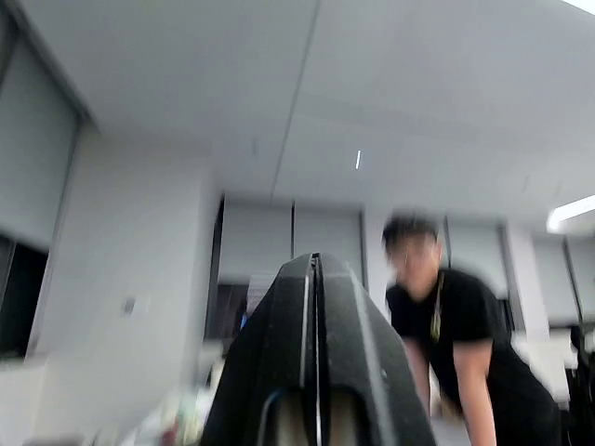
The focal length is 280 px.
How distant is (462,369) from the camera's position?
886 millimetres

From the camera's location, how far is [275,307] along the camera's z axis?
0.218ft

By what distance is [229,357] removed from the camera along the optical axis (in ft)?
0.20

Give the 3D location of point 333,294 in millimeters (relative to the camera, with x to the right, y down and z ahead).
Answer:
(6, 13, 69)

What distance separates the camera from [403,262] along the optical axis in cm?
102.0

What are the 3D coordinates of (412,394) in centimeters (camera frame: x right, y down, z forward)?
(2.0, 2.9, 5.3)

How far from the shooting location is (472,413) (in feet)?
2.73

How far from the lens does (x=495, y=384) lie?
888 millimetres

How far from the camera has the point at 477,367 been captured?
864 millimetres

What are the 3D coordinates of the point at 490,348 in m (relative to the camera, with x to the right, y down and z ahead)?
(0.558, 0.327, 0.866)

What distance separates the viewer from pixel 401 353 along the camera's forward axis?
0.06m

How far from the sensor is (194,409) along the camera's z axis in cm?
103.6
